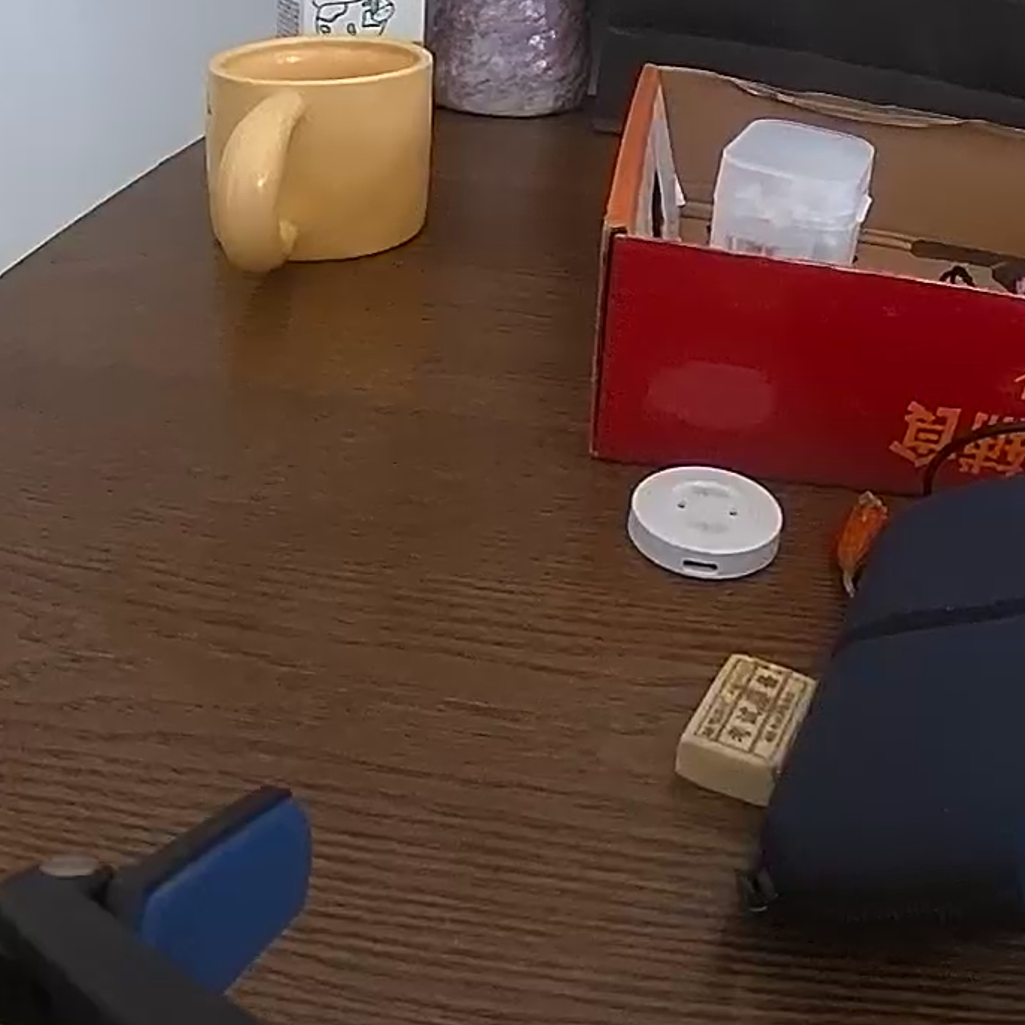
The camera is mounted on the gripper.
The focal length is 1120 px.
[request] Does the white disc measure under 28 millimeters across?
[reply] no
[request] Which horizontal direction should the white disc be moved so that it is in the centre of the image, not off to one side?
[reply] left
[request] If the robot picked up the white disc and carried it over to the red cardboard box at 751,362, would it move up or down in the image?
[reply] up
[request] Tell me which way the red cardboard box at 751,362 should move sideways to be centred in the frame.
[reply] left
